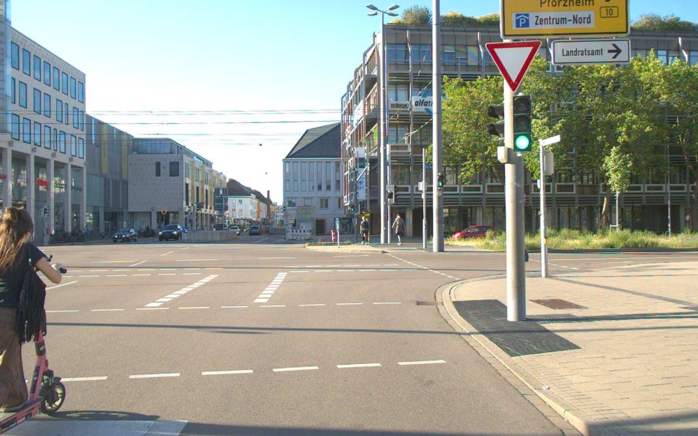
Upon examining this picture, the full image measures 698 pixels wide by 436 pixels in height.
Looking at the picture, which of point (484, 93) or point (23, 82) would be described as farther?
point (23, 82)

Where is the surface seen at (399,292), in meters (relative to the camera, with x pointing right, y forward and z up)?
(1.04, 13.23, -1.48)

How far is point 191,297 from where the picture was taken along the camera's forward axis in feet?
41.3

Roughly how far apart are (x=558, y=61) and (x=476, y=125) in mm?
58253

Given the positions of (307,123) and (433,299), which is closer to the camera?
(433,299)

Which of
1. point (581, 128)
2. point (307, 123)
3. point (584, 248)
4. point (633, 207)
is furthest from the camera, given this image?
point (633, 207)

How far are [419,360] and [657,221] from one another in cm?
7356

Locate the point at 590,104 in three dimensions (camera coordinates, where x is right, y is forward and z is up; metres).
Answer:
(23.76, 62.27, 10.67)

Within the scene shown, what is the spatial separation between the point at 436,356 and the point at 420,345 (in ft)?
2.33

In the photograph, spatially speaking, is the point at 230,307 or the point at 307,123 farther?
the point at 307,123

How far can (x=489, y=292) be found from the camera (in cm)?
1322

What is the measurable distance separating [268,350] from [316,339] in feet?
2.92

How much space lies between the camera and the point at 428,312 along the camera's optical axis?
10529 millimetres

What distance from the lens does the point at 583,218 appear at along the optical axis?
7235cm

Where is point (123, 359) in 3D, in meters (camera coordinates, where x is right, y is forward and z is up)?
(-2.45, 6.93, -1.47)

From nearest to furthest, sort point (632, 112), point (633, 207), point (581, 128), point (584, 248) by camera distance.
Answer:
point (584, 248), point (632, 112), point (581, 128), point (633, 207)

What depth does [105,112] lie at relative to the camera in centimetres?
3143

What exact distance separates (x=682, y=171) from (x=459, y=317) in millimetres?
68671

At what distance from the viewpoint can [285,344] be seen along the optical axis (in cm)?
783

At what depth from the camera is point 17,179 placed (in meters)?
72.6

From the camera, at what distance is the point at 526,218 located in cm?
7003

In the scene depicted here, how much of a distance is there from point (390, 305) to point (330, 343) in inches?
149

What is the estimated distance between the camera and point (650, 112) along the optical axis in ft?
191
